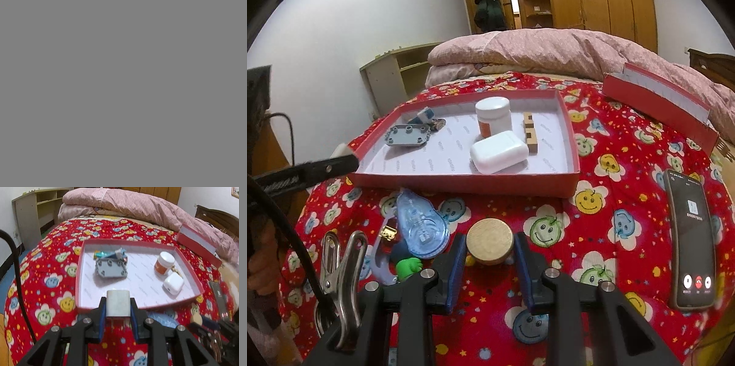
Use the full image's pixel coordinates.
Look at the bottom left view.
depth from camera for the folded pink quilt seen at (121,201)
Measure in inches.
It's 24.4 inches away.
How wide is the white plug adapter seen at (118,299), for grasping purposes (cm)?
roughly 2.4 centimetres
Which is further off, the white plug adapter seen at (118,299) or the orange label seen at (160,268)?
The orange label is the more distant one.
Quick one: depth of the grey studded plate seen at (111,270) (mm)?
Roughly 215 millimetres.
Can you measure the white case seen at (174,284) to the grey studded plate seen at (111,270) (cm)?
roughly 13.7 centimetres
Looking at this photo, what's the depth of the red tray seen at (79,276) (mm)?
The red tray seen at (79,276) sits about 180 millimetres away.
